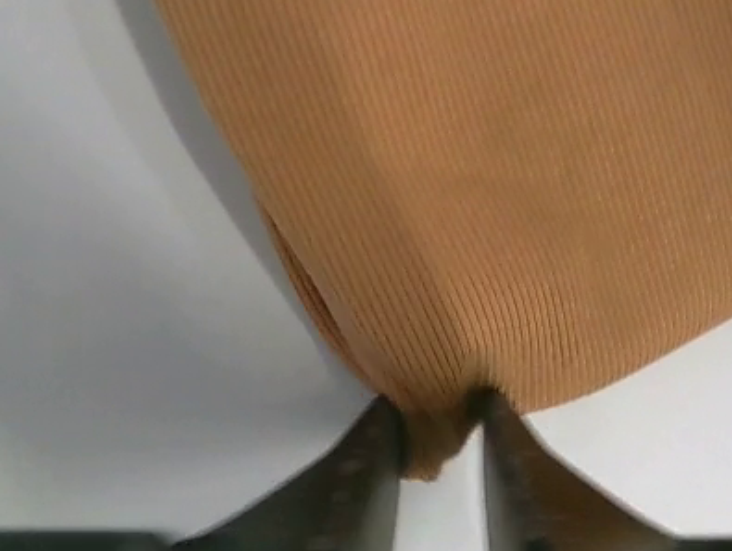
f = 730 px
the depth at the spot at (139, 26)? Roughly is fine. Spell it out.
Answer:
five inches
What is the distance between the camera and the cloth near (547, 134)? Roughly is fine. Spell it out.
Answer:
five inches
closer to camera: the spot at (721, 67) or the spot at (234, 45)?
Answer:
the spot at (234, 45)
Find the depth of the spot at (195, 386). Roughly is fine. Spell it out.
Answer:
five inches
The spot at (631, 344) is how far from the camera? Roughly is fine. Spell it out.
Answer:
six inches
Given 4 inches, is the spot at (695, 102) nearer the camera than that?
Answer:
no
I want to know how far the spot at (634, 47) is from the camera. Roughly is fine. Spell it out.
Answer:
six inches
